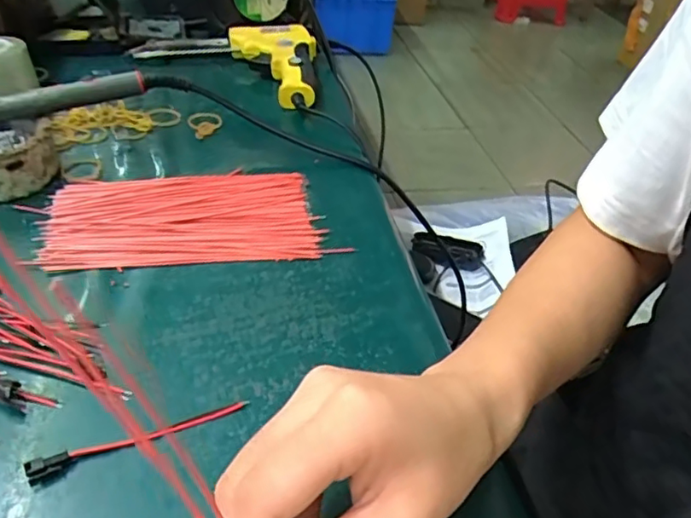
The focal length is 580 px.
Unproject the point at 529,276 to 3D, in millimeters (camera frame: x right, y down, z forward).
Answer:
(110, 10, 348)

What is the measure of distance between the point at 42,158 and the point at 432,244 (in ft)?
2.24

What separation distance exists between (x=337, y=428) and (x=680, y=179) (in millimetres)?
235

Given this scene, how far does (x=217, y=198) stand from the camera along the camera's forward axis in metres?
0.43

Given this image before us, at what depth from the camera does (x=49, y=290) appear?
360 mm

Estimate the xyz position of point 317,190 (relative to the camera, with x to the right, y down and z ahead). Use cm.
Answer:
(-2.2, -5.4, 45.7)

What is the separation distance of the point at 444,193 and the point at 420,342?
1758mm

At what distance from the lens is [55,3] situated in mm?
725

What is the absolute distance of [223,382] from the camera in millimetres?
313

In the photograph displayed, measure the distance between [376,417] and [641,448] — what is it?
188mm

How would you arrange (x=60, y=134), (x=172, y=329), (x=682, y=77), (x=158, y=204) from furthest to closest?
(x=60, y=134) > (x=158, y=204) > (x=172, y=329) > (x=682, y=77)

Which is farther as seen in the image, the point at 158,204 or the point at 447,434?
the point at 158,204

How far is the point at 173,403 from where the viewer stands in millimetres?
301

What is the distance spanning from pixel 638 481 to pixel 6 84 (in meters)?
0.56

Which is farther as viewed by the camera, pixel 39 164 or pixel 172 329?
pixel 39 164

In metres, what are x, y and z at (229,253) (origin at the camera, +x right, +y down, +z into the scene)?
(-0.079, -0.004, 0.394)

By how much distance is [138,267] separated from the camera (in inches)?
15.06

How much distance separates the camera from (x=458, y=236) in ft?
3.33

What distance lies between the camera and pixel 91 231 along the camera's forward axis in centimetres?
39.9

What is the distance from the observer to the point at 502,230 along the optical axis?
3.264ft

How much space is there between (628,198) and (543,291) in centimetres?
7.4

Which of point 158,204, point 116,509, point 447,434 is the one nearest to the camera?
point 447,434

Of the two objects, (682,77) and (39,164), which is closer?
(682,77)
